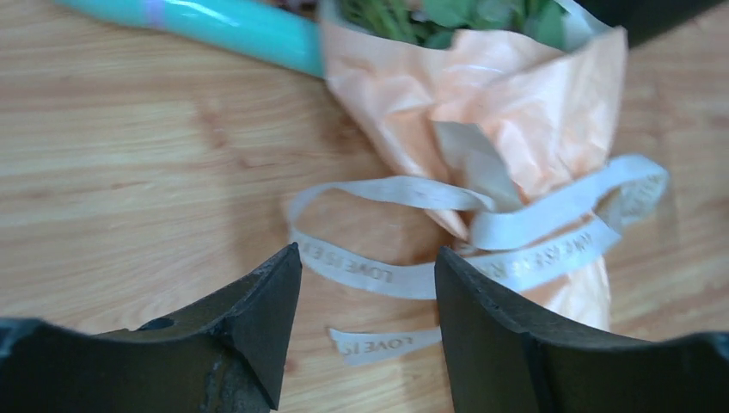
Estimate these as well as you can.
Input: Please report the distance between the lens and the point at (411,212). I need it in cm. Format: JSON
Output: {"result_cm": 28.9}
Input: Find the depth of the point at (84,306). I need it in cm. Format: JSON
Output: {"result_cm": 21.7}
Input: How much distance separates the camera from the point at (310,323) in cm? Format: JSON
Output: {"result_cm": 26.1}
Input: Checking: how far is the point at (276,201) from my camera right now in cm? Format: JSON
Output: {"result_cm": 25.6}
